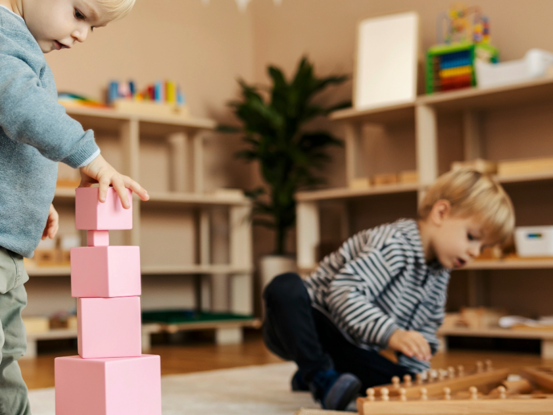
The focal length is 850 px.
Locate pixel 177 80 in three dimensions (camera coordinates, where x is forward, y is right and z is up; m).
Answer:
(4.63, -0.54, 0.69)

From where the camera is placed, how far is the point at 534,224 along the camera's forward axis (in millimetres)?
3802

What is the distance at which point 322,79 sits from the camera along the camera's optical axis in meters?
4.51

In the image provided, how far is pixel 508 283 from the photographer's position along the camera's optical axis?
390 centimetres

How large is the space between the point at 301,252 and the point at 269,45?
1.36 meters

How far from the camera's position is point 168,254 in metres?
4.49

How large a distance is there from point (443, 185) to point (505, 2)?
2.13 metres

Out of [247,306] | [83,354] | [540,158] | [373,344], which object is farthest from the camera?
[247,306]

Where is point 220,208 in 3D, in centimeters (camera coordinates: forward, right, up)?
(467, -31, 0)

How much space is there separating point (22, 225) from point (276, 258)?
10.4 feet

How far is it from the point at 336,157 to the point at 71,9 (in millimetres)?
3436

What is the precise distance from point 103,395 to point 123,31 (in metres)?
3.62

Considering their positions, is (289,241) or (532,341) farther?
(289,241)

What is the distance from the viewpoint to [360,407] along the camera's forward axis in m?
1.61

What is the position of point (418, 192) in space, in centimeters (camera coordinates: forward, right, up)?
(389, 62, 6)

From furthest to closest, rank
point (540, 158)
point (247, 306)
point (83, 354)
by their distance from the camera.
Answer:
1. point (247, 306)
2. point (540, 158)
3. point (83, 354)

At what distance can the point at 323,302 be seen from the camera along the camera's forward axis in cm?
214

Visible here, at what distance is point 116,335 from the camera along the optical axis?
109 cm

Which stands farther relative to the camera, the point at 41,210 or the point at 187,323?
the point at 187,323

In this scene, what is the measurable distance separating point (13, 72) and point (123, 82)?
3.22 metres

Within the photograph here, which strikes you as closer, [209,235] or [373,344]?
[373,344]

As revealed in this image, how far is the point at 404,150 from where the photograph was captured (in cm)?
431

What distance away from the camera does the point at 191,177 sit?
4.60m
